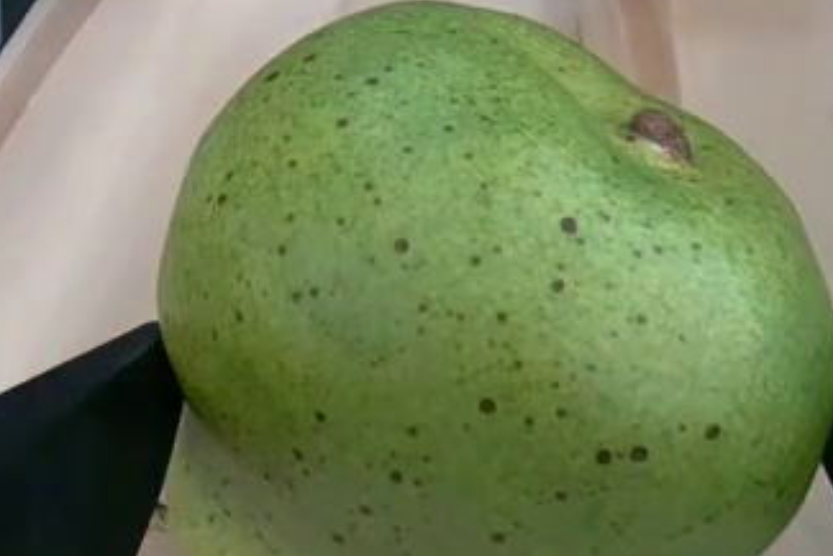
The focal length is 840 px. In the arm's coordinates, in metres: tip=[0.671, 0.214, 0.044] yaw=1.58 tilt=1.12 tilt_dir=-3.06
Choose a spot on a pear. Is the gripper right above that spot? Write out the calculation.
Pear: at (501, 316)
Where the gripper would land: (510, 362)
Offset right in the image ≈ 0.001 m
Offset up in the image ≈ -0.014 m, after correcting for the viewing angle (in raw pixels, the point is above the landing spot)
Image right, in the arm's axes = (cos(yaw), sin(yaw)) = (cos(1.58), sin(1.58)) = (-0.009, 1.000)
Image up, in the arm's axes = (-sin(yaw), cos(yaw)) = (-1.000, -0.009)
Move = offset right × image right + offset up × image up = 0.001 × (-0.009, 1.000) + (-0.014) × (-1.000, -0.009) = (0.014, 0.001) m
Target = tip + move = (0.671, 0.214) + (0.014, 0.001) = (0.685, 0.215) m
Length of the move = √(0.014² + 0.001²) = 0.014 m
Lined up (within 0.02 m)? 0.014 < 0.02, so yes
